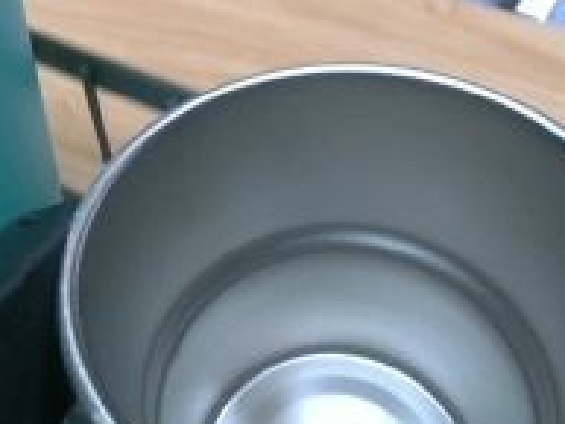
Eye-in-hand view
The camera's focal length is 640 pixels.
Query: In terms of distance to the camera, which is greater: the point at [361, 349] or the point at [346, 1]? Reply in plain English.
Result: Looks like the point at [346, 1].
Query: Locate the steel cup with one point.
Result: [367, 340]
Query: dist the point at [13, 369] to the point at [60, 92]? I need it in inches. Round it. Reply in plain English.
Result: Straight line: 11 inches.
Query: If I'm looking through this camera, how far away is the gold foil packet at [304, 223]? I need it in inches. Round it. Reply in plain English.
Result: I can't see the gold foil packet here.
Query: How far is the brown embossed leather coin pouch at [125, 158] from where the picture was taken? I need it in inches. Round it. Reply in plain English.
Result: The camera can't see the brown embossed leather coin pouch from here.
